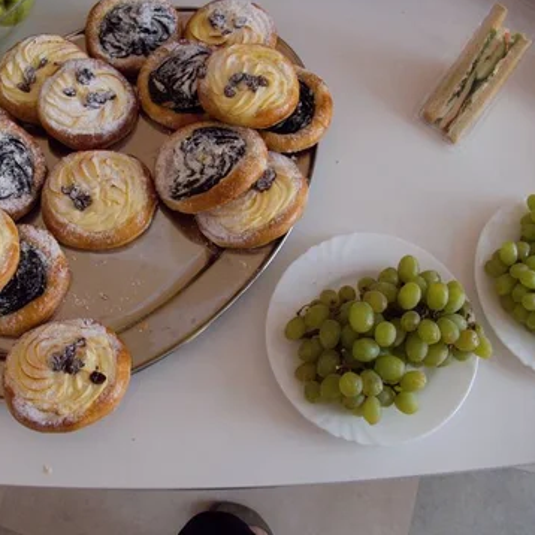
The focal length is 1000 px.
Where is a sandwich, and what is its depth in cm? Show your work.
Pixel: (475, 76)
Edge pixels: (440, 129), (505, 8)
Size in pixels = √((505 − 440)² + (129 − 8)²) = 137 px
Actual size ≈ 14.5 cm
Distance from the camera = focal length × actual size ÷ size in pixels = 1000 × 14.5 ÷ 137 = 105.8 cm
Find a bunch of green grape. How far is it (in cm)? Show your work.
Pixel: (383, 339)
Edge pixels: (295, 371), (469, 308)
Size in pixels = √((469 − 295)² + (371 − 308)²) = 185 px
Actual size ≈ 16.8 cm
Distance from the camera = focal length × actual size ÷ size in pixels = 1000 × 16.8 ÷ 185 = 90.8 cm
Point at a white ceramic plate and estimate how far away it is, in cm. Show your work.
Pixel: (335, 275)
Edge pixels: (310, 250), (414, 438)
Size in pixels = √((414 − 310)² + (438 − 250)²) = 215 px
Actual size ≈ 20.6 cm
Distance from the camera = focal length × actual size ÷ size in pixels = 1000 × 20.6 ÷ 215 = 95.8 cm
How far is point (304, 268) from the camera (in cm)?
97.5
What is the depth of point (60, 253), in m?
0.97
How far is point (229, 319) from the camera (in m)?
0.98
